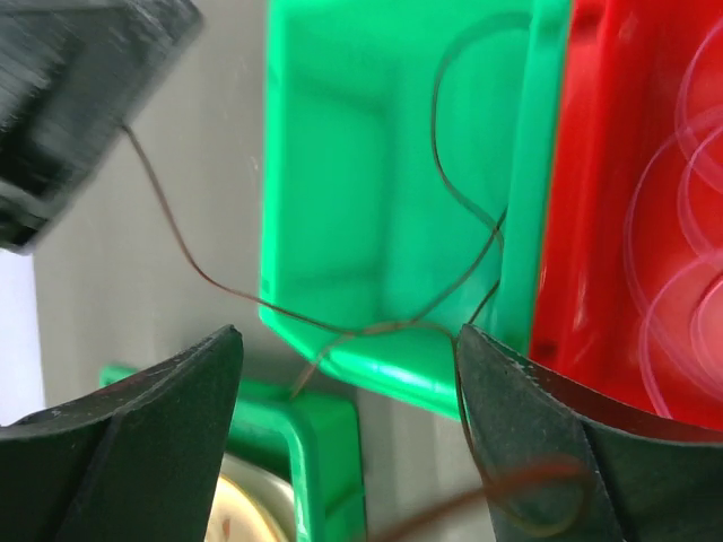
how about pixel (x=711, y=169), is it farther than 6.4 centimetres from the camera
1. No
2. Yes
2. Yes
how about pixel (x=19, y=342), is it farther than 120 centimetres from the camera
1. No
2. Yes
1. No
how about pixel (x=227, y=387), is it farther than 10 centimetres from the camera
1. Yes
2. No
1. Yes
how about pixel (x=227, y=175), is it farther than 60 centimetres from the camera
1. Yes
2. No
2. No
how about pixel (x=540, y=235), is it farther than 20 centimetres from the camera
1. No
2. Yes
1. No
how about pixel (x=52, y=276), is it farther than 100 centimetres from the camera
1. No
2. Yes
1. No
